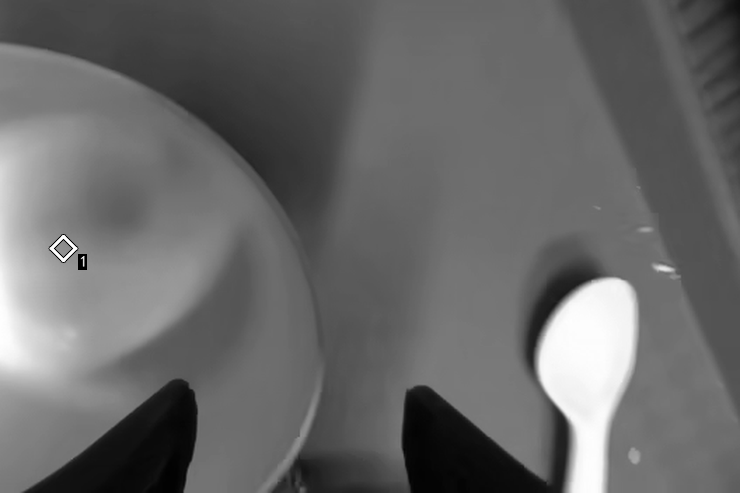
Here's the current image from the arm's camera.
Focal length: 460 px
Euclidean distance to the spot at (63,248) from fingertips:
0.081m
